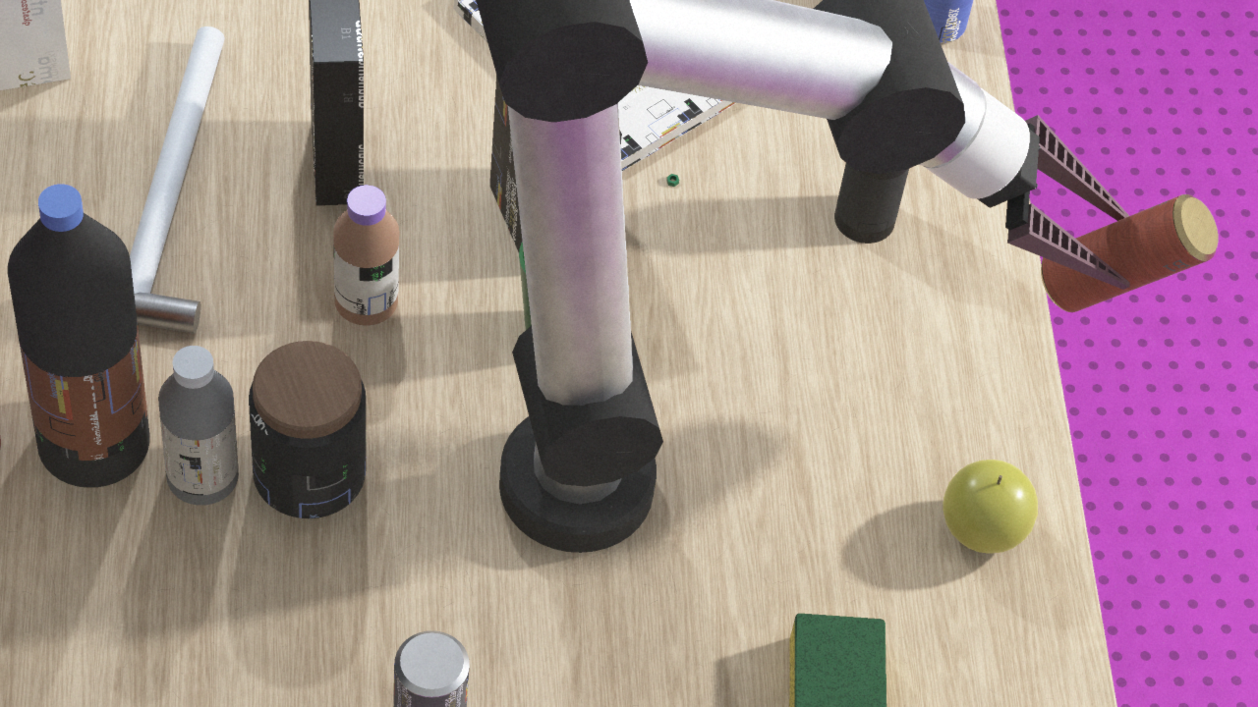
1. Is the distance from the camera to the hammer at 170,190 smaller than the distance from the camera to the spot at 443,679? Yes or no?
no
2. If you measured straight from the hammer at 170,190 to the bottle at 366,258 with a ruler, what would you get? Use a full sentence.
The vector from the hammer at 170,190 to the bottle at 366,258 has a length of 0.21 meters.
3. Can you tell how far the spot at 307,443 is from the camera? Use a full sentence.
The spot at 307,443 appears at a camera distance of 2.14 meters.
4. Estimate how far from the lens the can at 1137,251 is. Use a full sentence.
The can at 1137,251 is at a depth of 2.14 meters.
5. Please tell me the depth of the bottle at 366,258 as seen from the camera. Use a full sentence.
The bottle at 366,258 has a depth from the camera of 2.27 meters.
